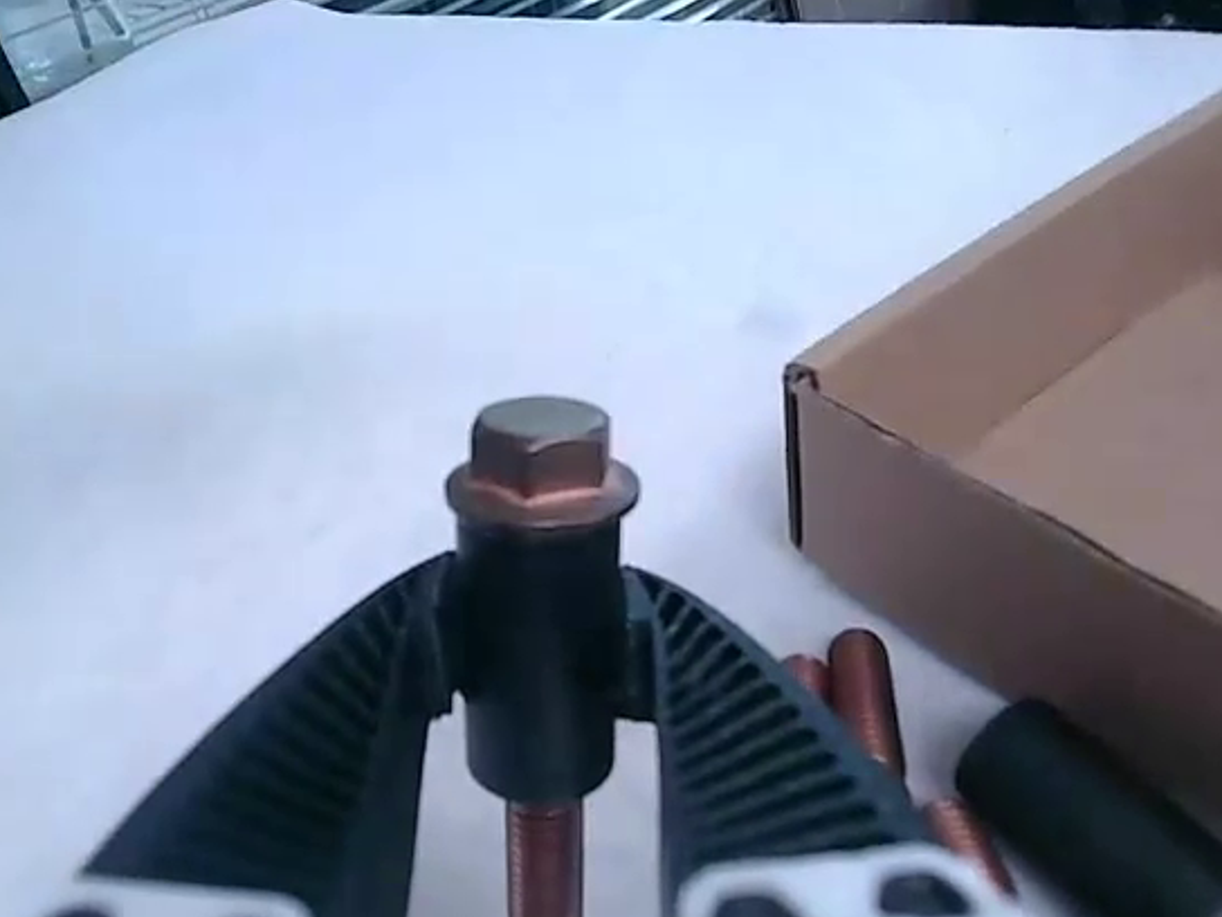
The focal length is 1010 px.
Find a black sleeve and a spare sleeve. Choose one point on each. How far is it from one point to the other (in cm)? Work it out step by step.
Black sleeve: at (535, 675), depth ~ 12.4 cm
Spare sleeve: at (1074, 810), depth ~ 16.3 cm
Offset in the image plane ~ 9.0 cm
Depth offset = 16.3 - 12.4 = 3.9 cm
Distance = sqrt(offset in the image plane**2 + depth offset**2) = sqrt(9.0**2 + 3.9**2) = 9.8 cm
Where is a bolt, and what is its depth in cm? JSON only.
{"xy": [540, 464], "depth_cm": 11.8}
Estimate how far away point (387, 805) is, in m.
0.10
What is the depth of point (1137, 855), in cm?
15.4
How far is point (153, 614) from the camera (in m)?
0.25
